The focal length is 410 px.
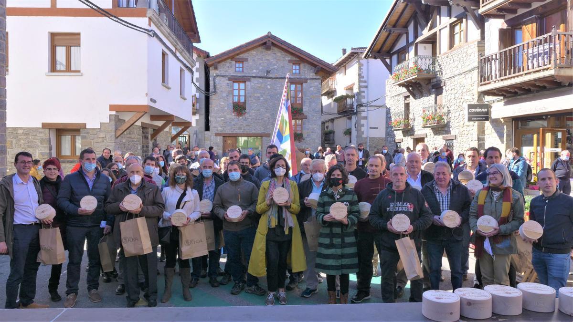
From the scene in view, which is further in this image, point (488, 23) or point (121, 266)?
point (488, 23)

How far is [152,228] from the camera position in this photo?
204 inches

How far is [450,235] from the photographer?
4770 millimetres

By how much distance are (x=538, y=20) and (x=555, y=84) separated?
2486 mm

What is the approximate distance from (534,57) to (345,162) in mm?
10409

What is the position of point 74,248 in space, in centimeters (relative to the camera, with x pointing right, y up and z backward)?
(-267, -111, -515)

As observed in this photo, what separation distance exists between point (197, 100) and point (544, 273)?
2750cm

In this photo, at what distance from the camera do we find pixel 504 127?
52.1 feet

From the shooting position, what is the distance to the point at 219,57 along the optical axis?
27812mm

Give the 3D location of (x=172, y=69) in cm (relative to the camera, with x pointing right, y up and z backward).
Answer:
(-456, 363, -1630)

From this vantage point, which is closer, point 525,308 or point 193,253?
point 525,308

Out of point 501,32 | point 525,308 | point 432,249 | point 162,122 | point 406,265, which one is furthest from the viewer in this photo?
point 162,122

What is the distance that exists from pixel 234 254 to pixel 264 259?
0.63m

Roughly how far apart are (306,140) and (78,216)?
79.9 feet

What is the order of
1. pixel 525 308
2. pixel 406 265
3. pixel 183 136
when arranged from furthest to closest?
pixel 183 136, pixel 406 265, pixel 525 308

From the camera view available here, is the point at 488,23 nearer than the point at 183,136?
Yes

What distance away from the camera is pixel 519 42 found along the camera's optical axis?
48.9 feet

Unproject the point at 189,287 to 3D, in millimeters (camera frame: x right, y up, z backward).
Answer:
(-1394, -1824, -5895)

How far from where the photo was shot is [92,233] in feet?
17.4

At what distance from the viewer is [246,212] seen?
18.1 ft

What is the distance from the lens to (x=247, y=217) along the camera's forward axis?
573 cm

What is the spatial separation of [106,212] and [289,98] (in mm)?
4088

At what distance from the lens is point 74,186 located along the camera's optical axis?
5.16m
